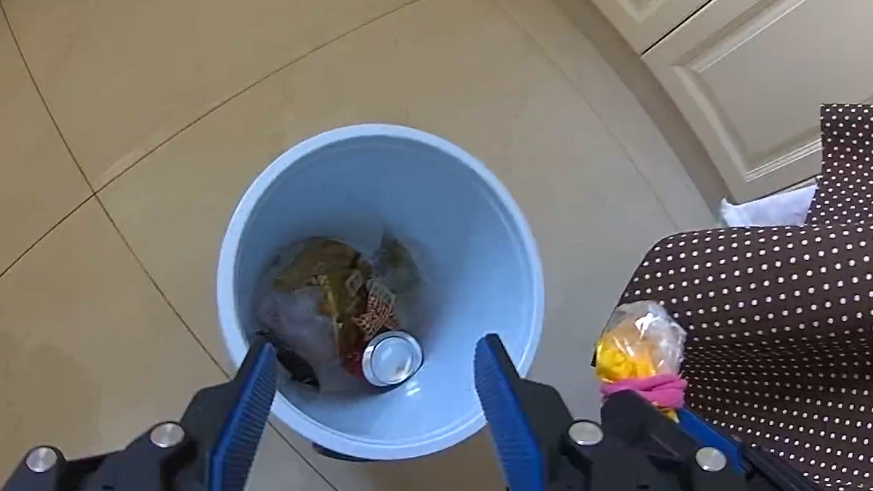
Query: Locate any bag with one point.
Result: (639, 345)
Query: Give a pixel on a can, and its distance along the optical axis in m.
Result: (393, 359), 0.438 m
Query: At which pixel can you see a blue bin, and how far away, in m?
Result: (381, 156), 0.358 m
